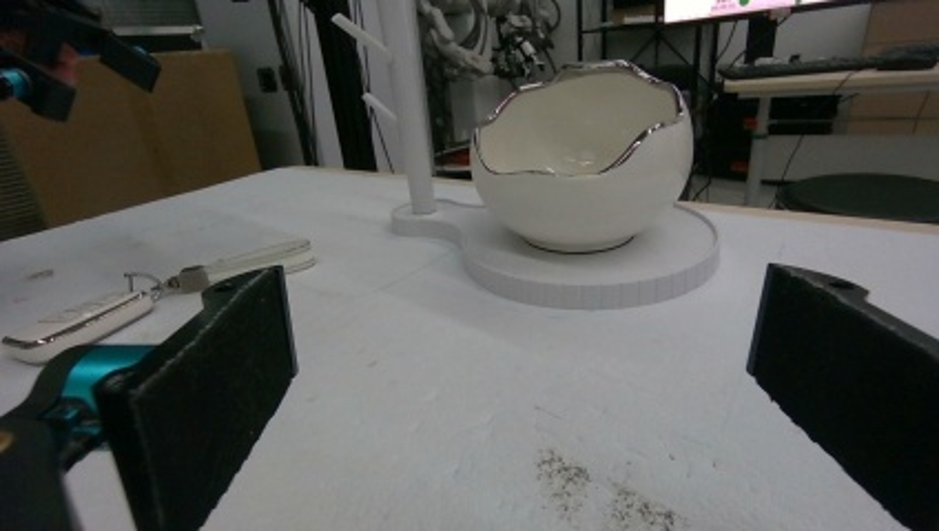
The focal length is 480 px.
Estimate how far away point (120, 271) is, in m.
0.389
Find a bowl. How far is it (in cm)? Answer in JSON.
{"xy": [581, 149], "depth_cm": 32.4}
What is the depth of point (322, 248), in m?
0.387
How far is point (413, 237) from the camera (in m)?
0.390
